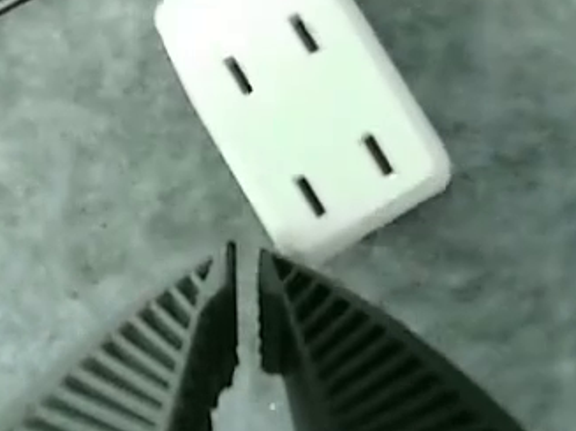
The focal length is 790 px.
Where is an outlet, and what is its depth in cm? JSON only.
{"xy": [326, 141], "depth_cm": 11.9}
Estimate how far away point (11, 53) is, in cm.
14.7
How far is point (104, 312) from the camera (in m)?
0.147
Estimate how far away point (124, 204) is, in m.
0.146
